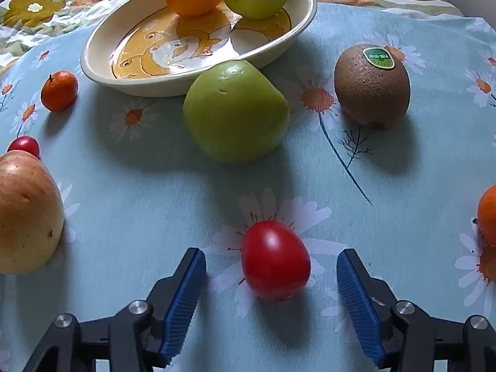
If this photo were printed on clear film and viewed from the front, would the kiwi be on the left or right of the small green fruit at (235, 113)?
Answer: Right.
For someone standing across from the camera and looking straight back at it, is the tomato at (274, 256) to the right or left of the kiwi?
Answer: Right.
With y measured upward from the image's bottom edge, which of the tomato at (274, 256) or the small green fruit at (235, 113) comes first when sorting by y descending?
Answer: The small green fruit.
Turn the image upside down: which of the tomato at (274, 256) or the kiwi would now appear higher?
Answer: The tomato.
